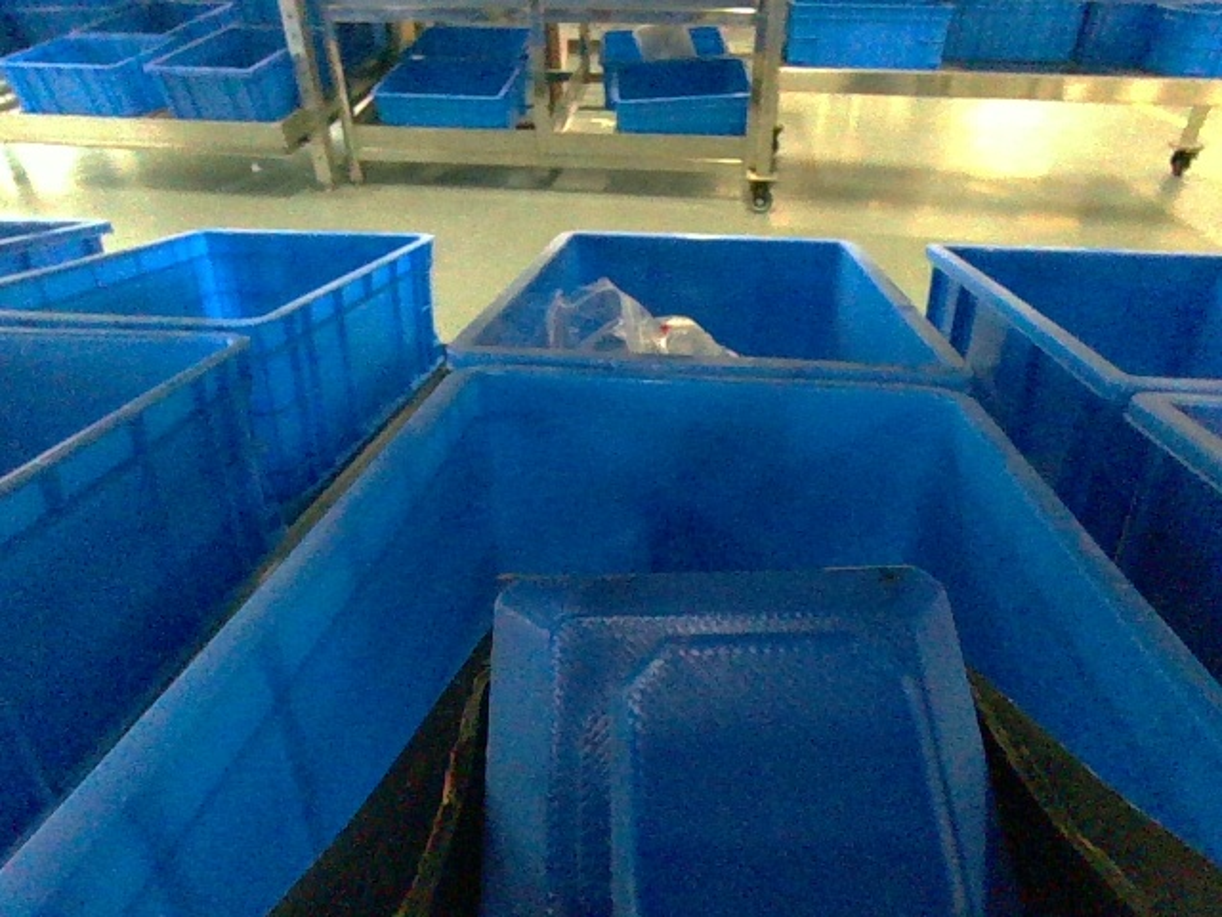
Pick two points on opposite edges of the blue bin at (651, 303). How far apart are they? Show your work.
True size ≈ 34.3 cm
Endpoints: (499, 297), (919, 315)
Size in pixels = √((919 − 499)² + (315 − 297)²) = 420 px
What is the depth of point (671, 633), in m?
0.069
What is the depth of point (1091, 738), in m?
0.282
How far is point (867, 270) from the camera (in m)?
0.767
